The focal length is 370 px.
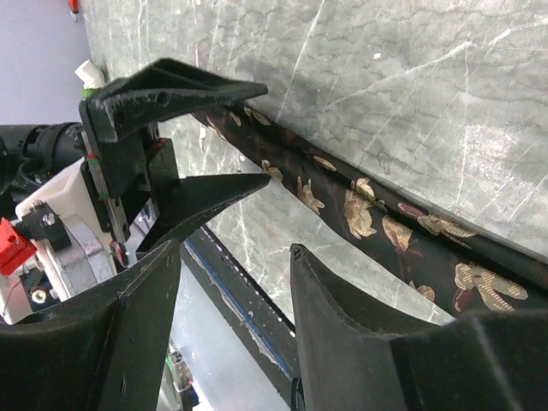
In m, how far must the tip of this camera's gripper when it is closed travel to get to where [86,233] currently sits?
0.08

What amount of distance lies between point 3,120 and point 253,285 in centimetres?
69.3

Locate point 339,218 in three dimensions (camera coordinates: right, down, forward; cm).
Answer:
(4.0, 0.8, 23.5)

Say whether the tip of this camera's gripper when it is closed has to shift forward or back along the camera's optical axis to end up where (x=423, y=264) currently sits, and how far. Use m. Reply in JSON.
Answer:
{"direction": "forward", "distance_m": 0.042}

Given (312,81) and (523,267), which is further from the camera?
(312,81)

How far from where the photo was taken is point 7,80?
2.326 ft

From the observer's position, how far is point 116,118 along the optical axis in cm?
19.0

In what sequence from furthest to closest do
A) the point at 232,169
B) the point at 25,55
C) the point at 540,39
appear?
the point at 25,55, the point at 232,169, the point at 540,39

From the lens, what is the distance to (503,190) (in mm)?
164

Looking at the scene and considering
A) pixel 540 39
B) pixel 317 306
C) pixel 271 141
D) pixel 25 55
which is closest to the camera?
pixel 317 306

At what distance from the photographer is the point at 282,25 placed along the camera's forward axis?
0.24 m

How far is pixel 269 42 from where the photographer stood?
259mm

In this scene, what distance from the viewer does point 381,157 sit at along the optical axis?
0.21 metres

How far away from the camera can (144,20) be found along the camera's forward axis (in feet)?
1.44

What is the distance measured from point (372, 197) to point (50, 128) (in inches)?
8.59

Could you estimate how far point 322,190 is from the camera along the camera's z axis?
0.24 meters

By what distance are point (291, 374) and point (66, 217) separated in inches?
11.57

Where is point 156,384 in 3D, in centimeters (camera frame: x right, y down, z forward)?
(-3.5, 5.3, 10.8)

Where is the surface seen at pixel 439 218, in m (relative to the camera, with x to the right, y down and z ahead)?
(0.081, 0.007, 0.189)

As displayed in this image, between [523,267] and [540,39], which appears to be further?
[523,267]

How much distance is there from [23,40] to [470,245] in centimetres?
85.6

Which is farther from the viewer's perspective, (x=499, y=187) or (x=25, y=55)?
(x=25, y=55)

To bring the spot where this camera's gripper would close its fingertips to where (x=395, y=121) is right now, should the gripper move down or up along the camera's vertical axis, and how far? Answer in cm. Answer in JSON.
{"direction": "up", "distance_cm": 6.1}

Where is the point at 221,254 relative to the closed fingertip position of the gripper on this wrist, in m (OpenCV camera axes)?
(-0.049, 0.043, 0.310)

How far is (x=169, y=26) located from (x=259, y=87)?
19.5 cm

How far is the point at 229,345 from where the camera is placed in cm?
53.2

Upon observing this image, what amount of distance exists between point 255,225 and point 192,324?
0.41m
